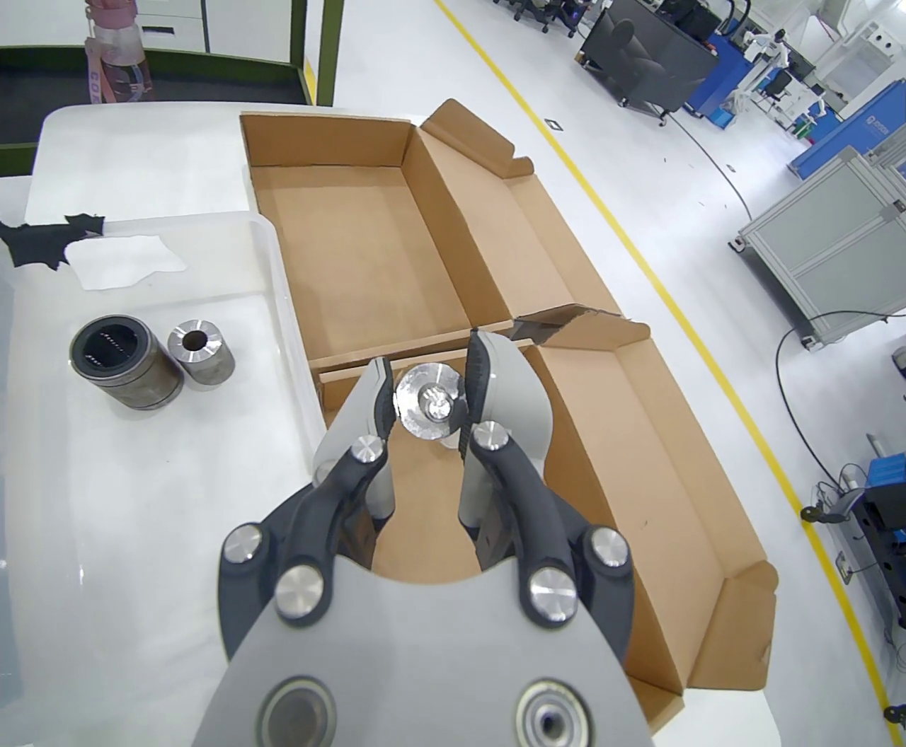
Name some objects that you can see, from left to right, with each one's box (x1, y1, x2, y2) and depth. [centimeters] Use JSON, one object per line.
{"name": "small metal cylinder", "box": [69, 315, 183, 410], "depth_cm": 26.1}
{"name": "pink water bottle", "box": [86, 0, 154, 103], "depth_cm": 55.4}
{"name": "small metal cylinder", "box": [168, 320, 235, 386], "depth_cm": 27.6}
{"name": "open cardboard box", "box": [241, 100, 777, 729], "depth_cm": 43.3}

